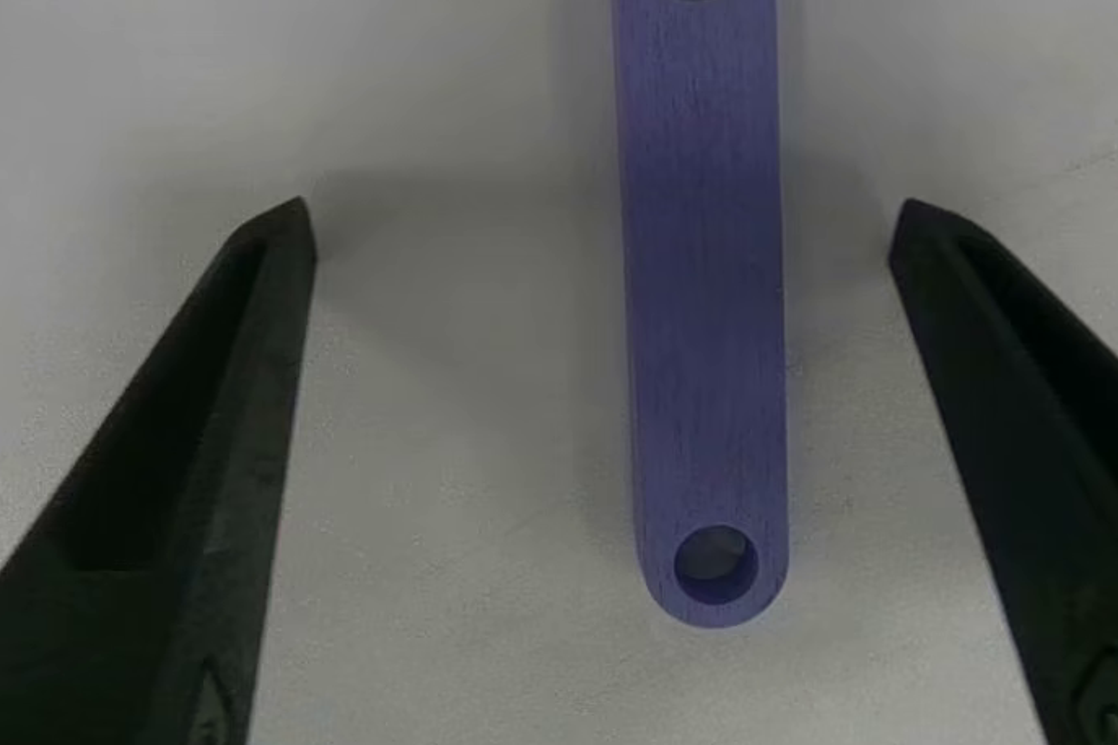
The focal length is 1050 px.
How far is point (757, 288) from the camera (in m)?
0.119
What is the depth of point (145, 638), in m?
0.070
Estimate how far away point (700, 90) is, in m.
0.116
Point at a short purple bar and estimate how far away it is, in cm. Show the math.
Location: (703, 256)
Edge pixels: (624, 255), (783, 248)
Size in the image = √((783 - 624)² + (255 - 248)²) = 159 px
Actual size ≈ 1.8 cm
Distance = focal length × actual size / size in the image = 1050 × 1.8 / 159 = 11.9 cm
